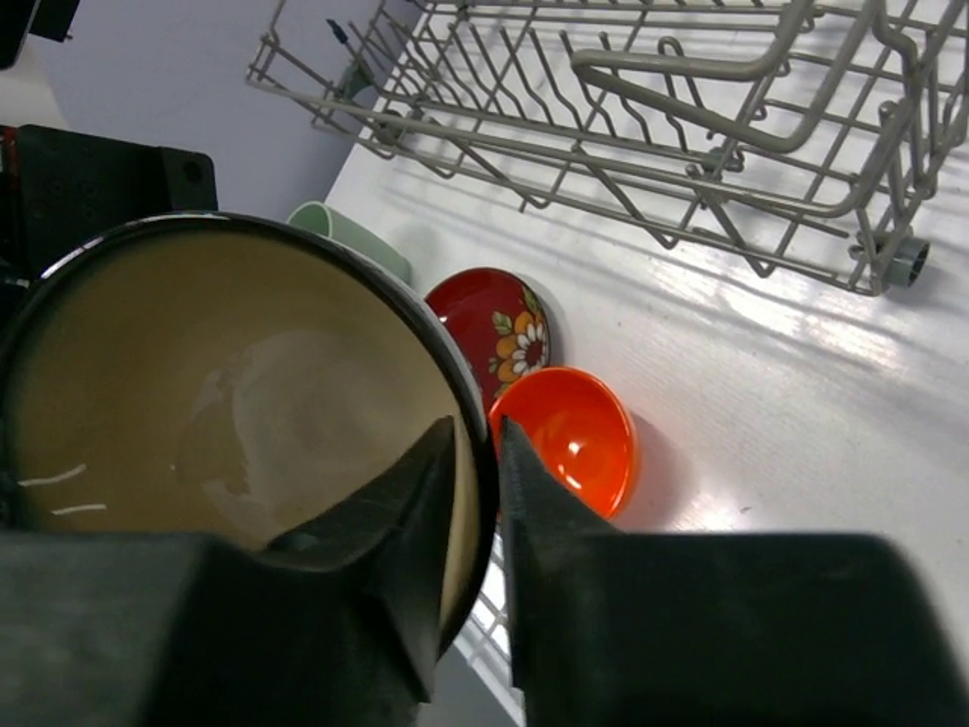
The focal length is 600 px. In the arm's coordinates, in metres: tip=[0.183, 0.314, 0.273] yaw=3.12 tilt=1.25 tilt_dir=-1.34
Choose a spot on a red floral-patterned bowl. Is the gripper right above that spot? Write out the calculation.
Red floral-patterned bowl: pixel (495, 318)
Where the gripper would land: (761, 495)
Offset right in the picture ≈ -0.186 m
Offset up in the picture ≈ 0.148 m
Picture right, in the arm's axes = (cos(yaw), sin(yaw)) = (cos(3.12), sin(3.12)) = (-1.000, 0.022)
Picture up, in the arm's axes = (-sin(yaw), cos(yaw)) = (-0.022, -1.000)
Move = offset right × picture right + offset up × picture up = -0.186 × (-1.000, 0.022) + 0.148 × (-0.022, -1.000) = (0.183, -0.152) m
New position = tip + move = (0.183, 0.314) + (0.183, -0.152) = (0.366, 0.162) m
Length of the move = √(0.183² + (-0.152)²) = 0.238 m
Lined up (within 0.02 m)? 0.238 ≥ 0.02, so no
